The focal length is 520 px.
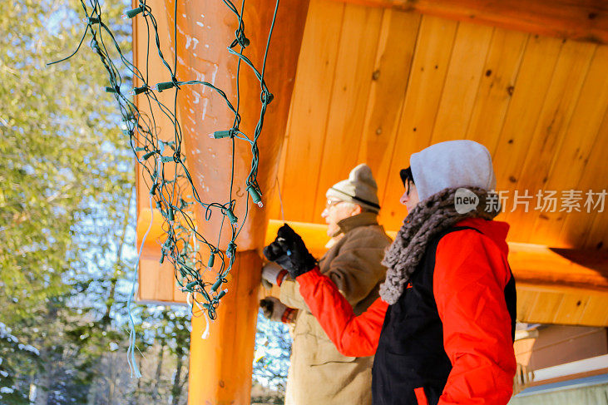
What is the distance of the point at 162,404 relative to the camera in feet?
21.1

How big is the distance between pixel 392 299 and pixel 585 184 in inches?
76.9

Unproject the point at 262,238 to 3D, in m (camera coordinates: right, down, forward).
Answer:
(-0.16, 0.14, 2.06)

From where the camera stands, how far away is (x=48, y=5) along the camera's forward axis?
5.36 meters

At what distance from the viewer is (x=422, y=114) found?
100 inches

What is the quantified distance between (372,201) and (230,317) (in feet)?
2.51

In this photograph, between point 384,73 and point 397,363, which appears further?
point 384,73

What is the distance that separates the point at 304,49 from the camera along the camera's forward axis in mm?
2340

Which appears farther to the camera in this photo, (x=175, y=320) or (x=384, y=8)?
(x=175, y=320)

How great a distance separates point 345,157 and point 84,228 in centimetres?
449

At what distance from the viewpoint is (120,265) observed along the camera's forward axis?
21.1ft

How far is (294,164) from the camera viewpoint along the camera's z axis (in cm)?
270

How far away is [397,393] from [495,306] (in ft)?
1.14

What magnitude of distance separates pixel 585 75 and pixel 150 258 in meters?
2.24

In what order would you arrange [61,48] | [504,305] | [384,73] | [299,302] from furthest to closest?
[61,48] → [384,73] → [299,302] → [504,305]

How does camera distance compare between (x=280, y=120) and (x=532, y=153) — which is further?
(x=532, y=153)

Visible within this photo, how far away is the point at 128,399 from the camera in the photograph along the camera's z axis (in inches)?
253

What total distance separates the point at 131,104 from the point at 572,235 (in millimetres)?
2658

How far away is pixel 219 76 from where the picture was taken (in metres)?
0.89

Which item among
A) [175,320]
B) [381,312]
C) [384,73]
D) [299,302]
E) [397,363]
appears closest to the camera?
[397,363]

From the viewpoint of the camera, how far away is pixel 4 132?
5553 mm

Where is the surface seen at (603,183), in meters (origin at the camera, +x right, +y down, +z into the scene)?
(1.58, -0.10, 2.76)

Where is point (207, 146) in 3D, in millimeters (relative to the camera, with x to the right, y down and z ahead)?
(-205, -119, 1115)
